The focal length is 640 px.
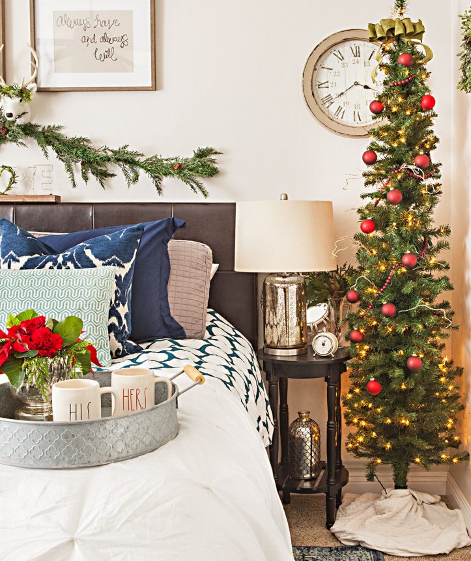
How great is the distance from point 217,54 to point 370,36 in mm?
762

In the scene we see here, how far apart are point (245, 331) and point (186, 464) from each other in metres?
1.76

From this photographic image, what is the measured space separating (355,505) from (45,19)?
8.50ft

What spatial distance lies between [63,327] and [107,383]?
7.9 inches

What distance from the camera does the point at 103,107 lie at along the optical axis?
3.01m

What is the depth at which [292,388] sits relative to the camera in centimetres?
308

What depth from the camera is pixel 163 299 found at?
7.89ft

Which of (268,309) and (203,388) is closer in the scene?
(203,388)

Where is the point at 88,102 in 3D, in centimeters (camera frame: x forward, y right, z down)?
(301, -68, -83)

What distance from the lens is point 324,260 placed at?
2612 mm

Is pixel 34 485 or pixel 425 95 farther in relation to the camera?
pixel 425 95

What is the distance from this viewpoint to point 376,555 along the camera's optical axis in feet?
7.96

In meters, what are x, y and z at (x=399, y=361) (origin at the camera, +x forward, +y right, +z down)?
(2.56, 0.66, 0.33)

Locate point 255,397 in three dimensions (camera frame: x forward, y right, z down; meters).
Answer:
(2.29, 0.07, 0.42)

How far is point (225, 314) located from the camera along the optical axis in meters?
2.96

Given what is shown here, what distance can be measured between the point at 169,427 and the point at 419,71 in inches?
74.2

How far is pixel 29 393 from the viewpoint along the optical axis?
141 cm

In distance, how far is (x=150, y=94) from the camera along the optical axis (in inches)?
118

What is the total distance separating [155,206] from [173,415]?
175 centimetres

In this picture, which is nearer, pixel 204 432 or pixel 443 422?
pixel 204 432

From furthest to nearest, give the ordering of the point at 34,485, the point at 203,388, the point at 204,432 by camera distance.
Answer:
1. the point at 203,388
2. the point at 204,432
3. the point at 34,485

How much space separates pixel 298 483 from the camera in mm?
2722

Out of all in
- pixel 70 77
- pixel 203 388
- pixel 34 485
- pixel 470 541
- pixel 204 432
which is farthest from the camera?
pixel 70 77
